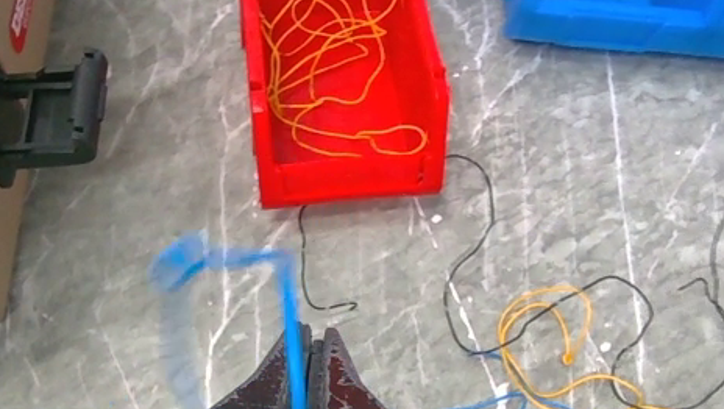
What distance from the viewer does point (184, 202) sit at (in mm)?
453

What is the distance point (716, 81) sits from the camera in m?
0.557

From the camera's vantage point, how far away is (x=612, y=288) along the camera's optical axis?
1.538ft

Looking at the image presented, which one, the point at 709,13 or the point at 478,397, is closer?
the point at 478,397

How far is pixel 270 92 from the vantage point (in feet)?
1.561

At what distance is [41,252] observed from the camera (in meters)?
0.425

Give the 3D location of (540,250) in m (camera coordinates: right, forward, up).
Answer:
(0.124, 0.473, -0.033)

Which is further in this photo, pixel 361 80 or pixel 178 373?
pixel 361 80

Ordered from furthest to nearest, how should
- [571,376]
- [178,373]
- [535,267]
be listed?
[535,267]
[571,376]
[178,373]

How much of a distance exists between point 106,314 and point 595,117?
38.2 centimetres

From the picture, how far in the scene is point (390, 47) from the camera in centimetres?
49.8

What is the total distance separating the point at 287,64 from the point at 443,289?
19.8cm

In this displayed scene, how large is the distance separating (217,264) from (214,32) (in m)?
0.184

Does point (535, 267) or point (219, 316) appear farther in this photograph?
point (535, 267)

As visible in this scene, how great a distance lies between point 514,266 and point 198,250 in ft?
0.702

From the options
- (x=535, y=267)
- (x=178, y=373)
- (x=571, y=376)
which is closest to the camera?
(x=178, y=373)

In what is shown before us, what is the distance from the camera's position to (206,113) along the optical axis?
0.483m

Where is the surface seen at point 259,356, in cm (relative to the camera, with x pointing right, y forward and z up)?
(-6.5, 41.7, -9.6)

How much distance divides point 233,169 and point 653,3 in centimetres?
37.4

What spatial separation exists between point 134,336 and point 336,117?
205 mm

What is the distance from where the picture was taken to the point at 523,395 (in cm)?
42.8

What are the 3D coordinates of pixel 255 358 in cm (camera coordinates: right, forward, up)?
(-6.7, 41.6, -9.7)

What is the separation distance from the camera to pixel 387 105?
49.8 cm
